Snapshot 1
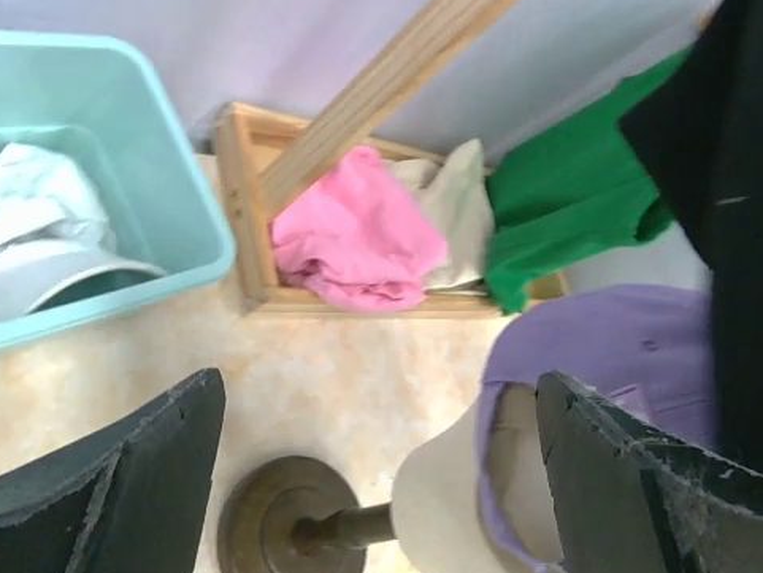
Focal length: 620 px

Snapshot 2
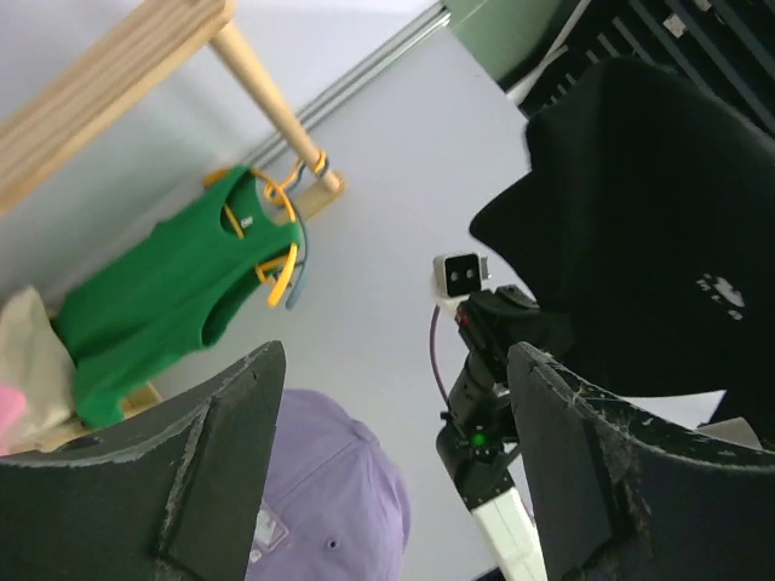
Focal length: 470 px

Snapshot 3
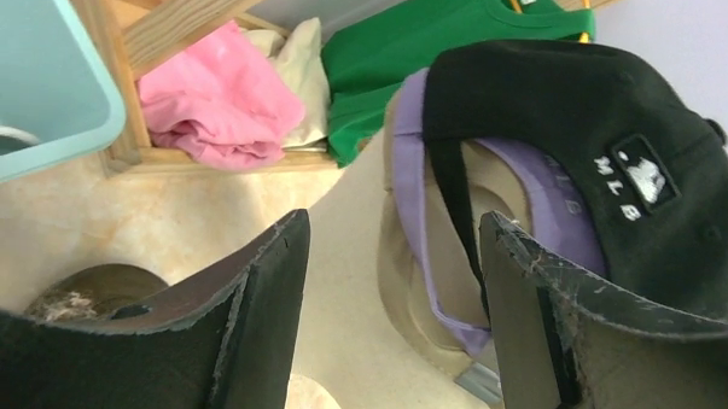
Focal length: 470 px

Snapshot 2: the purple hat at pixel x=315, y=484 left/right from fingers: 5 cm to the left
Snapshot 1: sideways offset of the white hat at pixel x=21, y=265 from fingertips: 26 cm to the left
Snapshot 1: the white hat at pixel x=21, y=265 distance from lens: 45 cm
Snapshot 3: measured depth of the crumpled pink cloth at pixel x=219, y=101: 53 cm
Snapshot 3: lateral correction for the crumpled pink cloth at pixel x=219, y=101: left
